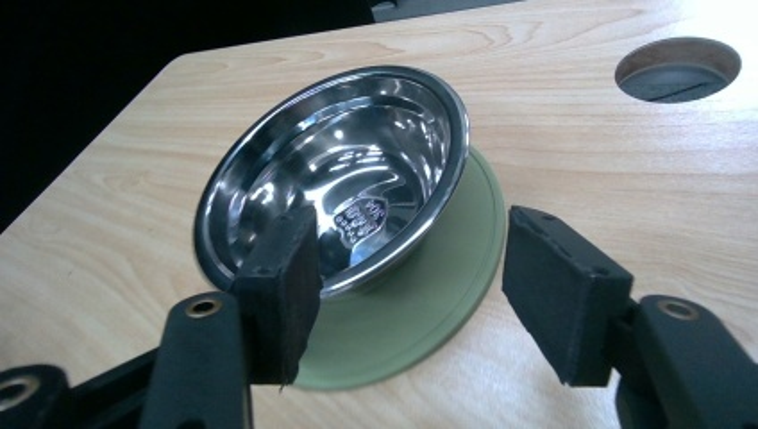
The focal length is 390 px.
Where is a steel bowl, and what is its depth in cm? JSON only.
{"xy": [354, 151], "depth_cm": 22.2}
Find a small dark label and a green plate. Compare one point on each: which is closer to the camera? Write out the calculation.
Small dark label: pixel (358, 220), depth ≈ 20.5 cm
Green plate: pixel (379, 328), depth ≈ 17.0 cm
Depths: 17.0 < 20.5
Answer: green plate
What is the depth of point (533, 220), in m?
0.091
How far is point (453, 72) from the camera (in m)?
0.261
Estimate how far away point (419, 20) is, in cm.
32.0
